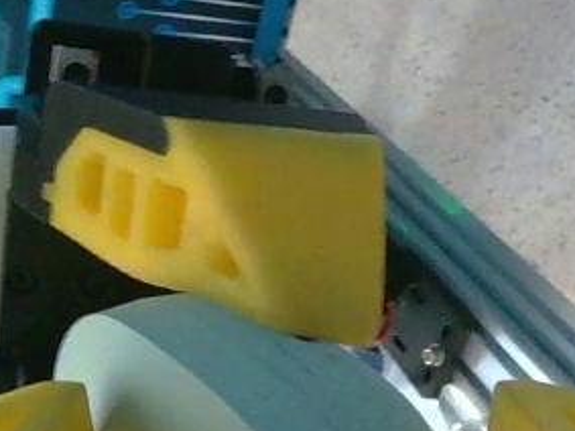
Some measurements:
From the camera, how far is the point at (403, 340) (cm)? 53.8 cm
How do the point at (118, 120) and the point at (405, 253) compare, which is closer to the camera? The point at (118, 120)
Under 70 cm from the camera, the point at (395, 305)? Yes
